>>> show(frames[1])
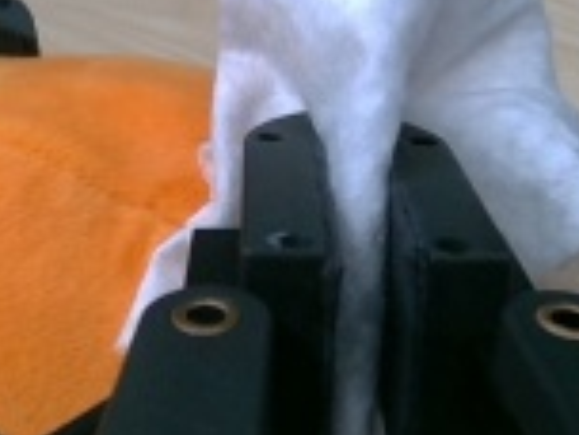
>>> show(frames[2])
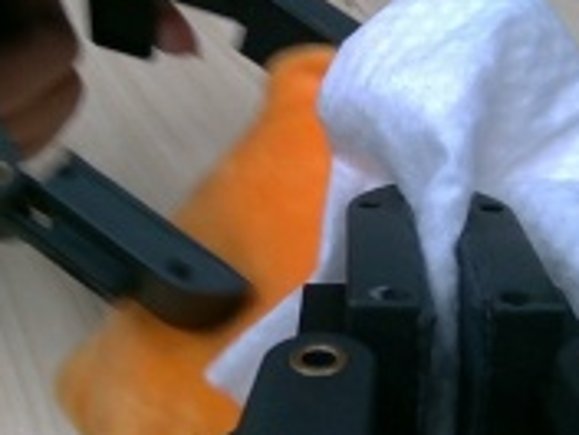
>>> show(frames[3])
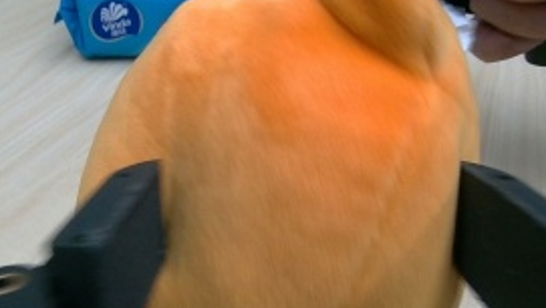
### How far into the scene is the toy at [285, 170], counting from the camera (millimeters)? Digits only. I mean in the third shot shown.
79

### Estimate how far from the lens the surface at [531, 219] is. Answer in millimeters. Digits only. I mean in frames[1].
94

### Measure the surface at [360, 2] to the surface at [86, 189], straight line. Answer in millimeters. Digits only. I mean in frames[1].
53

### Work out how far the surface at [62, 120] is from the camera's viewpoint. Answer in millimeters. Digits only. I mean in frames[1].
127

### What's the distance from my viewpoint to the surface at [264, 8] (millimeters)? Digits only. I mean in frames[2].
159

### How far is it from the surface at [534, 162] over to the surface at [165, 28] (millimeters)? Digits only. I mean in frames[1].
259

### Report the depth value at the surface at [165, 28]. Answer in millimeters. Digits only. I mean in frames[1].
330

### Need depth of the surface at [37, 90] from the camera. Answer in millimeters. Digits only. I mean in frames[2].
189

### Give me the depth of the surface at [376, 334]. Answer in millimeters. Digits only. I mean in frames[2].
73

